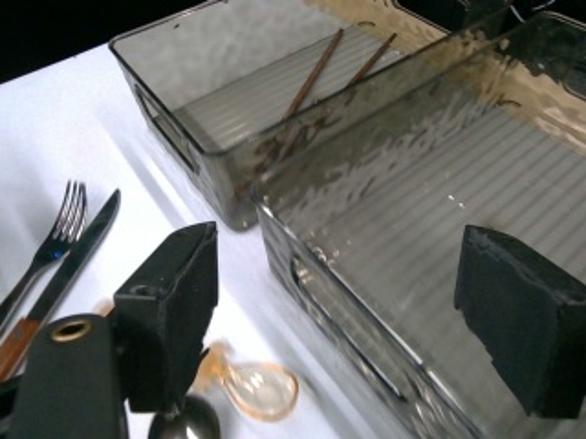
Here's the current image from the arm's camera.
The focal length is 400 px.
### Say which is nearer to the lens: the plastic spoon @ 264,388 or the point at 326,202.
plastic spoon @ 264,388

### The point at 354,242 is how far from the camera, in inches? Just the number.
10.4

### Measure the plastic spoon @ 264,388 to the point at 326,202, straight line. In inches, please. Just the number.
4.6

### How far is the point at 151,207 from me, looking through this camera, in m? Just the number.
0.294

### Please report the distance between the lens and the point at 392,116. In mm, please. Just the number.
240

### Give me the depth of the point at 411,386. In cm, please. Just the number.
15.8

